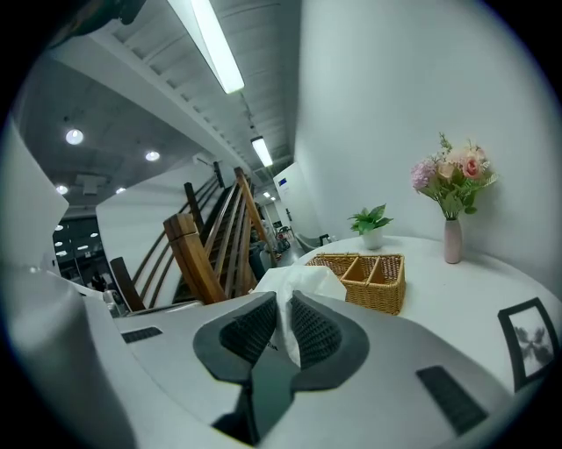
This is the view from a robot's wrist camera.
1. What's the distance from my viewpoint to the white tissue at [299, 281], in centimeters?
That's 11.4 cm.
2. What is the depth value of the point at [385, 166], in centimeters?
It's 53.9 cm away.
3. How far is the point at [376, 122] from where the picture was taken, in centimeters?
About 45.1 cm.
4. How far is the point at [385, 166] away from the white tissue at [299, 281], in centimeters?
Somewhere around 74.3 cm.
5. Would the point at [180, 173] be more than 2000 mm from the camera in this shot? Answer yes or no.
Yes.
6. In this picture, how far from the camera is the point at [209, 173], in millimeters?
It's roughly 4281 mm from the lens.
